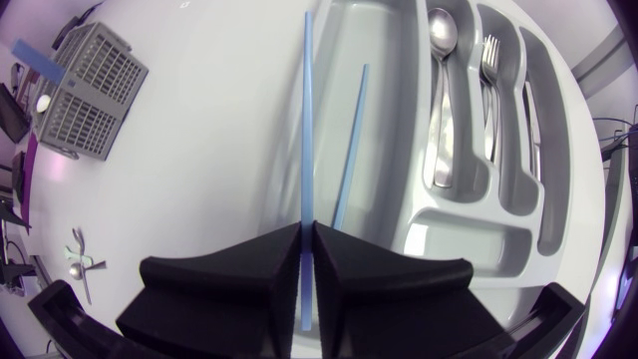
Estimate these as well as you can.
Prompt: Which of the surface at column 479, row 238 and the surface at column 200, row 23 is at the greater distance from the camera?
Response: surface at column 200, row 23

Prompt: Quick one: depth of the surface at column 145, row 106? Use centimeters. Just the number.
Response: 22.1

Prompt: What is the depth value of the surface at column 443, row 228? Use centimeters. Just the number.
Response: 15.1

Prompt: What's the z-distance of the surface at column 314, row 155 from the camera? Use centimeters. Just the number.
Response: 18.3

Prompt: Estimate the real-world distance between the surface at column 314, row 155 and the surface at column 479, row 238. Use centimeters. Just the number.
Response: 16.1

Prompt: Where along the depth axis is the surface at column 179, row 198, counting from the camera? Use centimeters. Just the number.
Response: 19.1

Prompt: is the surface at column 221, row 69 further away than 10 cm from cam
Response: yes

